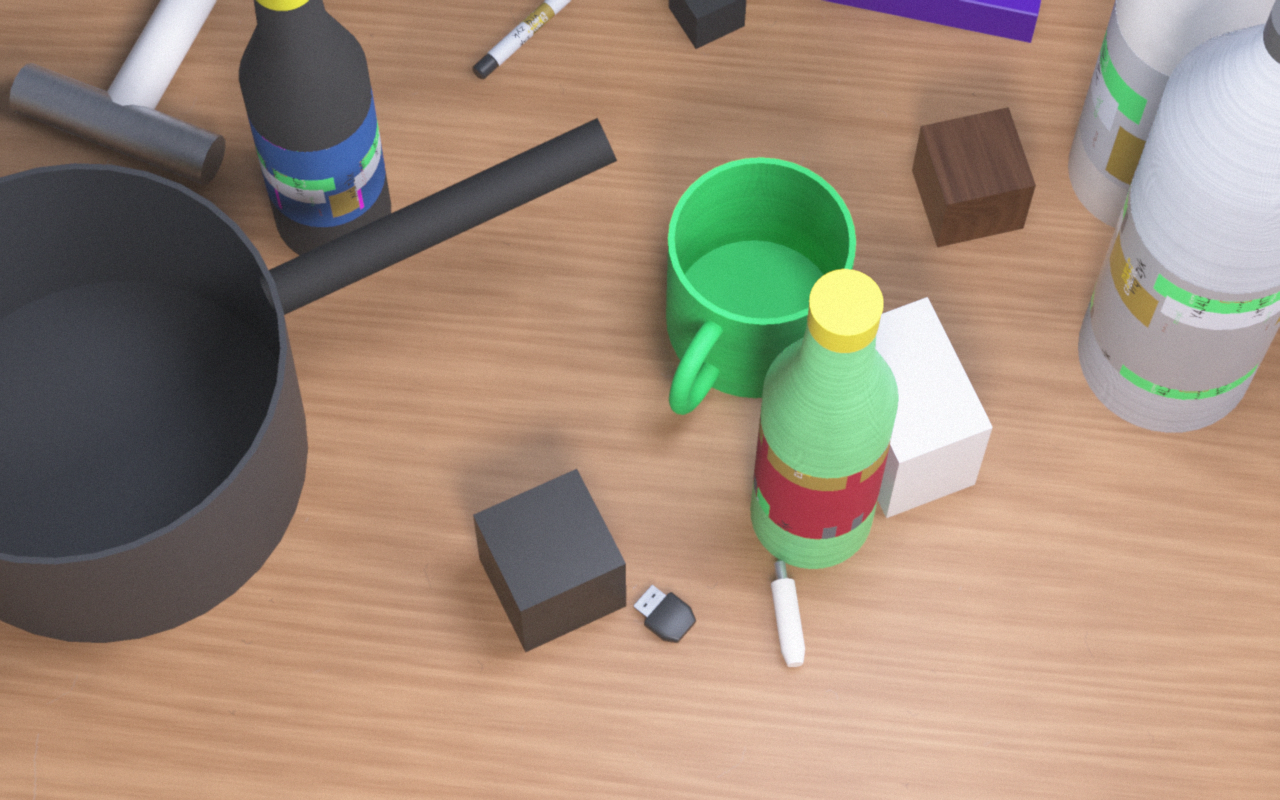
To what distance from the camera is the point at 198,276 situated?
1.326 meters

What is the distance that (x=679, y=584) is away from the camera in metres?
1.290

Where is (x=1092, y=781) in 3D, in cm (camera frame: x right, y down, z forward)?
(21.1, 17.8, 125.0)

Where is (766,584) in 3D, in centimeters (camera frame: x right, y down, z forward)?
(6.1, 8.9, 129.0)

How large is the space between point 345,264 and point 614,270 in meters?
0.180

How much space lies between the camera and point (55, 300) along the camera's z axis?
1.346 metres

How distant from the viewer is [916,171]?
137.2 cm

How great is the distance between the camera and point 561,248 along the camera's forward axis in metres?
1.364

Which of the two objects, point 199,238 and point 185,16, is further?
point 185,16

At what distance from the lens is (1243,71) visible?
3.561ft

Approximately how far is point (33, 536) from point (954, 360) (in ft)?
1.478

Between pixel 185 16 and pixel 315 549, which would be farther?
pixel 185 16

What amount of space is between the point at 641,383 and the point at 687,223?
0.086 meters

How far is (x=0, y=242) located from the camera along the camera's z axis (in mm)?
1288

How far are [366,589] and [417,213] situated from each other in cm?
18.9

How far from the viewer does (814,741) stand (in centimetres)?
125.8
